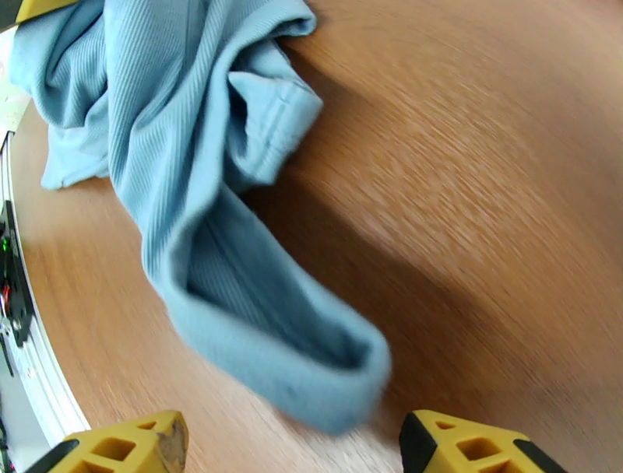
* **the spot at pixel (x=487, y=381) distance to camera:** 3.6 in
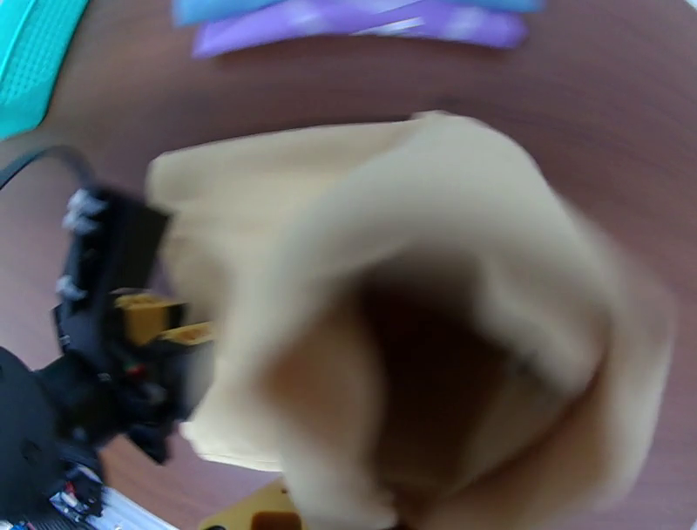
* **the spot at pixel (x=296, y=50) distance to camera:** 8.5 in
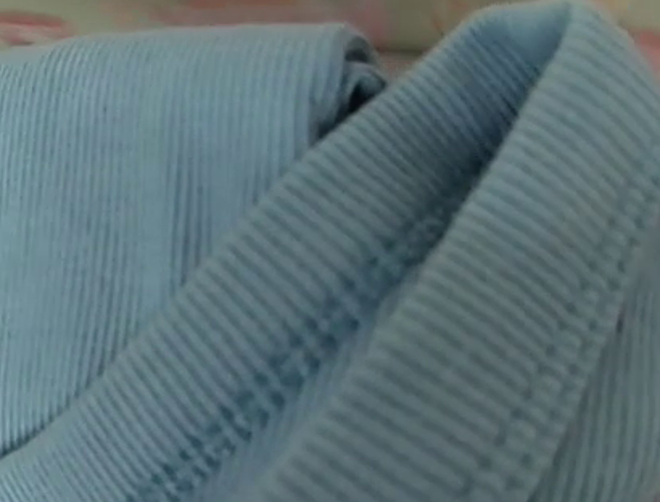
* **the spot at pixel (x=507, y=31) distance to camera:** 3.1 in
